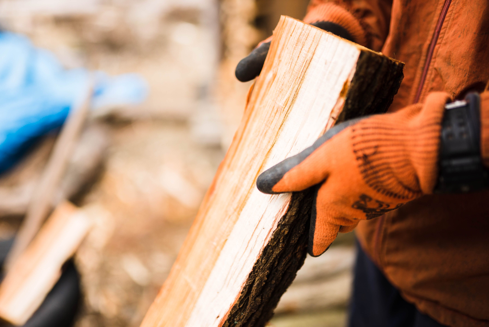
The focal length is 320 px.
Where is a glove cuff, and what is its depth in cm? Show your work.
Location: (428, 140)
Endpoints: (422, 192), (433, 92)
Size in pixels = √((433 − 422)² + (192 − 92)²) = 101 px
True size ≈ 9.3 cm
Depth = focal length × true size ÷ size in pixels = 320 × 9.3 ÷ 101 = 29.5 cm
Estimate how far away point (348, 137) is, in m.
0.306
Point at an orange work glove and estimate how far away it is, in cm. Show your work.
Location: (364, 169)
Endpoints: (264, 192), (440, 127)
Size in pixels = √((440 − 264)² + (192 − 127)²) = 188 px
True size ≈ 18.3 cm
Depth = focal length × true size ÷ size in pixels = 320 × 18.3 ÷ 188 = 31.1 cm
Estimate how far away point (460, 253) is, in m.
0.405
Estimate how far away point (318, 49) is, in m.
0.340
